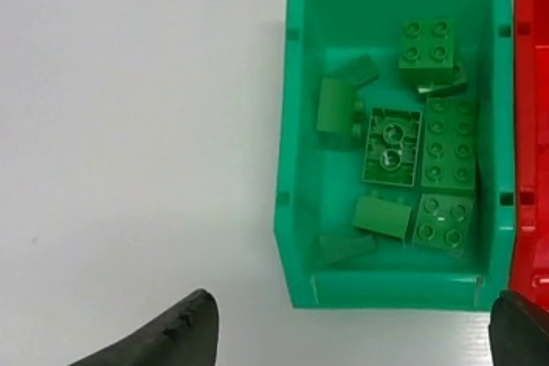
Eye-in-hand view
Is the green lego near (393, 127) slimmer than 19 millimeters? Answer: no
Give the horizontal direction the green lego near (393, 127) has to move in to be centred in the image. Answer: left
